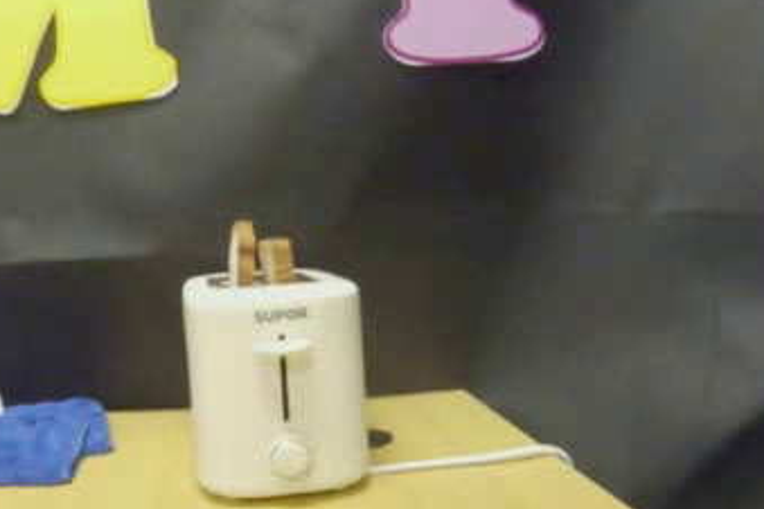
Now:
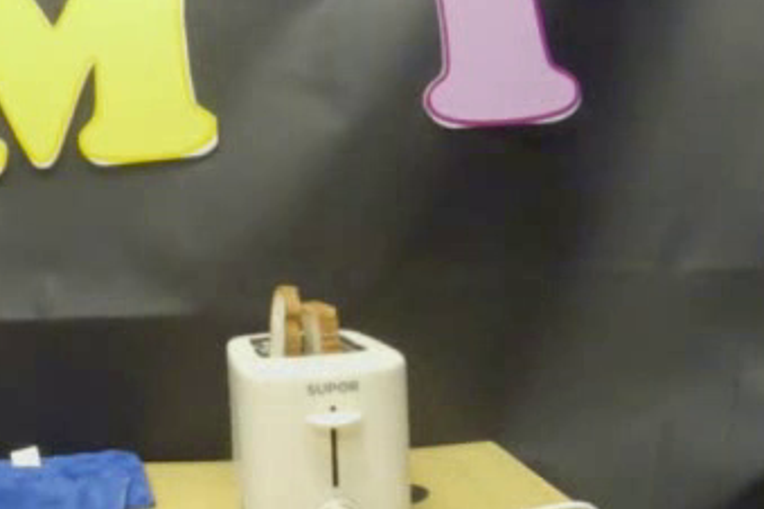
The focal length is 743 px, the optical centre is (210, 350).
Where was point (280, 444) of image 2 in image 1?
[230, 377]
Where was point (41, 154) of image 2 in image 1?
[3, 101]
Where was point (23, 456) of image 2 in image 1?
out of view
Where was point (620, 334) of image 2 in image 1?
[591, 277]
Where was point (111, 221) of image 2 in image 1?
[72, 165]
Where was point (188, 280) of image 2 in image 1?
[148, 221]
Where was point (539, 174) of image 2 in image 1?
[505, 115]
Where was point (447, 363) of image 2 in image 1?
[413, 307]
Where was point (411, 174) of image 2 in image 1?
[373, 114]
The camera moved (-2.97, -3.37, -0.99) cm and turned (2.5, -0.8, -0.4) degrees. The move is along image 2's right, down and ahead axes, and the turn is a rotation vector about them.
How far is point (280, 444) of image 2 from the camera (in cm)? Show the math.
In image 1: (230, 377)
Lens distortion: too large to triangulate
Depth by eye ≈ 52.4 cm
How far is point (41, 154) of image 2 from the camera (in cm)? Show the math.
In image 1: (3, 101)
Lens distortion: too large to triangulate
Depth by eye ≈ 80.8 cm
